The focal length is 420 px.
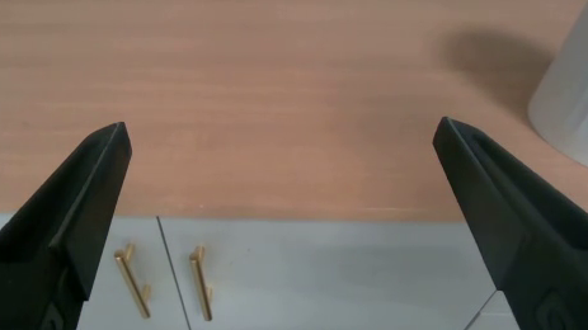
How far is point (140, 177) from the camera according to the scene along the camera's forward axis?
40.5 cm

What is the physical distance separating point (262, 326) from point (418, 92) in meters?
0.407

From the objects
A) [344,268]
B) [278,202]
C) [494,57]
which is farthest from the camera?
[494,57]

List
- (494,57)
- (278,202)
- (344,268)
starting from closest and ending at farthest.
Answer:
(278,202) < (344,268) < (494,57)

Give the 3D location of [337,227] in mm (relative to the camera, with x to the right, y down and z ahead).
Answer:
(41, 59, 401)

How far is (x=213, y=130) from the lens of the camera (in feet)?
1.518

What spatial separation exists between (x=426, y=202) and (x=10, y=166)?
0.425 m

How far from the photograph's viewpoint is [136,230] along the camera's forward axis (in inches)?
15.71

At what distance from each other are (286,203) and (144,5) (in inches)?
19.51

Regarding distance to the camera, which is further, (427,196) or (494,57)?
(494,57)

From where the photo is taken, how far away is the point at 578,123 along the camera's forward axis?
44.2 centimetres

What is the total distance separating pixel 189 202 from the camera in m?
0.387

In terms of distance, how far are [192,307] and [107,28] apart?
44.6 centimetres

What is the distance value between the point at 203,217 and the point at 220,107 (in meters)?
0.161

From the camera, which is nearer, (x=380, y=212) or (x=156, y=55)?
(x=380, y=212)

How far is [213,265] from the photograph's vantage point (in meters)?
0.469

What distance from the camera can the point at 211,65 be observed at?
556 mm

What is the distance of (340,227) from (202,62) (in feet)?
1.013

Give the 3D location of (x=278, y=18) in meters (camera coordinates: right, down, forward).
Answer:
(-0.025, -0.240, 0.664)

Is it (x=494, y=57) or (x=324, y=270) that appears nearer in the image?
(x=324, y=270)

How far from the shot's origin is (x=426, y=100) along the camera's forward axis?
0.524 metres

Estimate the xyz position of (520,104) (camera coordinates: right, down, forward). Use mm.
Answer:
(277, -75, 528)

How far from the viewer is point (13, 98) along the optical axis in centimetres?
48.7
